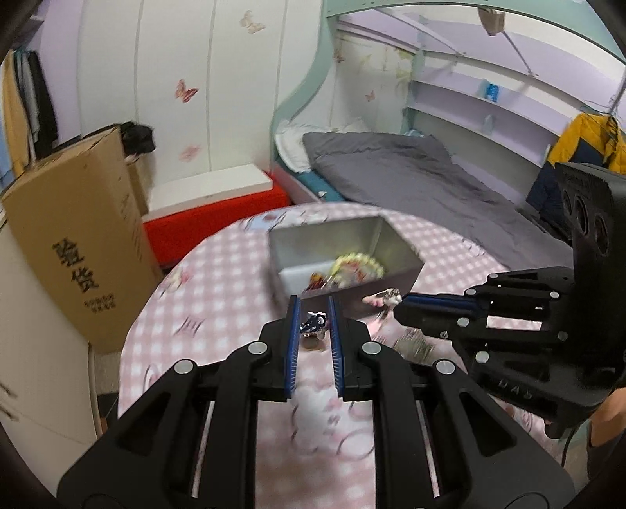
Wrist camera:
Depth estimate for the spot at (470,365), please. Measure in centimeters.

8.1

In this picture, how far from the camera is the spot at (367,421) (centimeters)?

15.9

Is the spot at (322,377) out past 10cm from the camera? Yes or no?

yes

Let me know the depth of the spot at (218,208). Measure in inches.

41.4

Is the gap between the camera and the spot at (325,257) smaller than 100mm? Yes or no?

no

